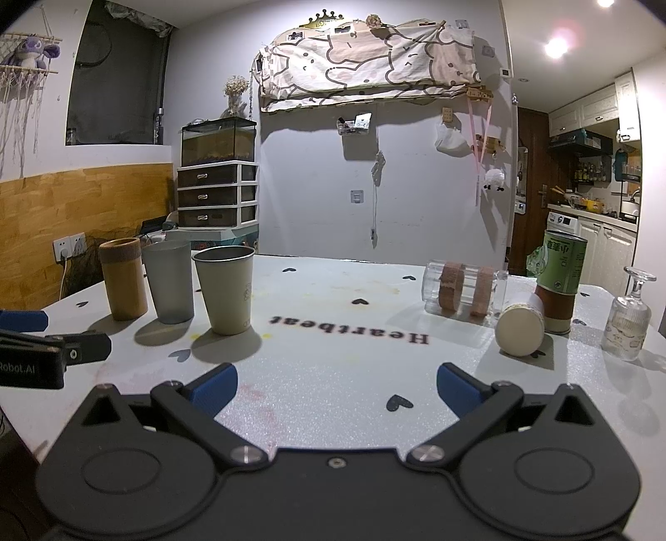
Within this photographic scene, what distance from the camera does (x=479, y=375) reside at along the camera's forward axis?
0.997 ft

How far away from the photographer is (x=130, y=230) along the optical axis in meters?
1.19

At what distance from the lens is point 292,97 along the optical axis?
114.6cm

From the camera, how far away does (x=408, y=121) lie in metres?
1.11

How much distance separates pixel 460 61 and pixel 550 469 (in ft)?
4.48

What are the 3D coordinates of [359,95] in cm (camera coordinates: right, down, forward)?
(8.0, -79.4, 108.7)

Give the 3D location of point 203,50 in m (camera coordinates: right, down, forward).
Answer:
(-0.735, -1.287, 1.172)

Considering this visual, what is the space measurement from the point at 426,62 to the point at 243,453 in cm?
138.3

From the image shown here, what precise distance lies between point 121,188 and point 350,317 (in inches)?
52.02

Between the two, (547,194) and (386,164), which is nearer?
(386,164)

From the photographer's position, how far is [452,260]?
1.25 meters

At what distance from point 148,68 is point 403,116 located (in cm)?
140.6

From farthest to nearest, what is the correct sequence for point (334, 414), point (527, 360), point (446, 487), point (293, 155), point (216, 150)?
point (293, 155) → point (216, 150) → point (527, 360) → point (334, 414) → point (446, 487)

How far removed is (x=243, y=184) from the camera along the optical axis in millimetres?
1212

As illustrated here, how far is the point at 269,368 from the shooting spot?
1.048 feet

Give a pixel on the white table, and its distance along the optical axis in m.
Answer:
[333, 300], 0.507 m

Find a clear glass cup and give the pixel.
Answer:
[460,289]

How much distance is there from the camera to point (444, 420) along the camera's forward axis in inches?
9.56

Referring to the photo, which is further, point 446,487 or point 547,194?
point 547,194

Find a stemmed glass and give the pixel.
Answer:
[628, 320]

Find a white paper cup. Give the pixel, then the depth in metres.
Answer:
[520, 330], 0.322 metres
